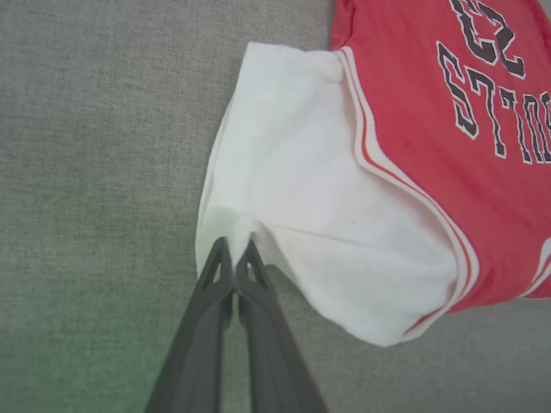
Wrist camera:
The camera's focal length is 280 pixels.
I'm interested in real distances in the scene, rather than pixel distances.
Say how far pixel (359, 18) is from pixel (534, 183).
15.9 cm
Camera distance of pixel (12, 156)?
8.9 cm
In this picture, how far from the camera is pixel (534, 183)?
20.1 cm
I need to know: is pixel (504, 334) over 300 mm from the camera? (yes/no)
no
